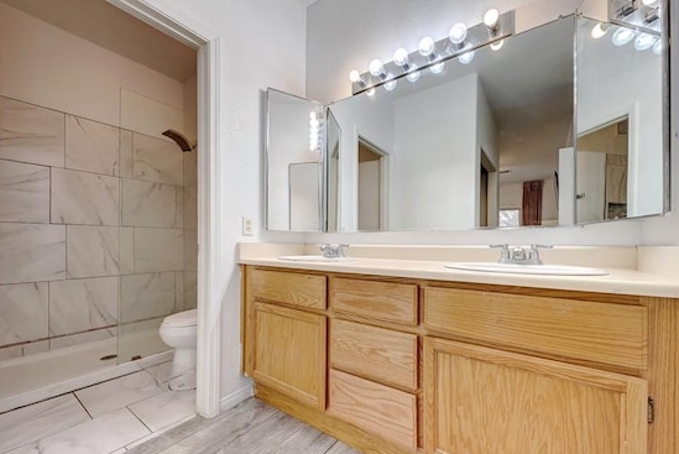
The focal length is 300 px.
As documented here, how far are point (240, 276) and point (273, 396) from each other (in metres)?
0.67

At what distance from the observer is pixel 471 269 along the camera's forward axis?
41.2 inches

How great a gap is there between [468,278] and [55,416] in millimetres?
2110

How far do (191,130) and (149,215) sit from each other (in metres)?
0.89

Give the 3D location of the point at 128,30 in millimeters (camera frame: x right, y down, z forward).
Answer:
(-1483, -1377, 2252)

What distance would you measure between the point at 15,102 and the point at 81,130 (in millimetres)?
346

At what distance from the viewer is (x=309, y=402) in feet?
4.36

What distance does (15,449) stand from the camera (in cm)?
129

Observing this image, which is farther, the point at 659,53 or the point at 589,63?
the point at 589,63

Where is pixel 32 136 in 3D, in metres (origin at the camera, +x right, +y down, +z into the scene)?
(-2.09, -0.61, 2.18)

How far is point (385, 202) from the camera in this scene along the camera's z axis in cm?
176

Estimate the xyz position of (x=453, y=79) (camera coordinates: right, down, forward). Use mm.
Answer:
(579, -739, 1544)

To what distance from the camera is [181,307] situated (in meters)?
2.89

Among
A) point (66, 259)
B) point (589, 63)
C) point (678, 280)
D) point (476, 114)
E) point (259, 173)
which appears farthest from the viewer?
point (66, 259)

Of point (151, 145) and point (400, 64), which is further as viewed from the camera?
point (151, 145)

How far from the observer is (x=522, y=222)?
1311 millimetres

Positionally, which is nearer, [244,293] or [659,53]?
[659,53]

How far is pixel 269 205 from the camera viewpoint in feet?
6.15

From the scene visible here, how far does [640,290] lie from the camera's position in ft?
2.12

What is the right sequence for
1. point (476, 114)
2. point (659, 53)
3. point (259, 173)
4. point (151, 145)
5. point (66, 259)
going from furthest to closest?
point (151, 145) > point (66, 259) > point (259, 173) > point (476, 114) > point (659, 53)

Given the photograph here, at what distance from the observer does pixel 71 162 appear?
2340 mm

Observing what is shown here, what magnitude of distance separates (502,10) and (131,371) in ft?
9.99

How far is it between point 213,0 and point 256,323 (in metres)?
1.70
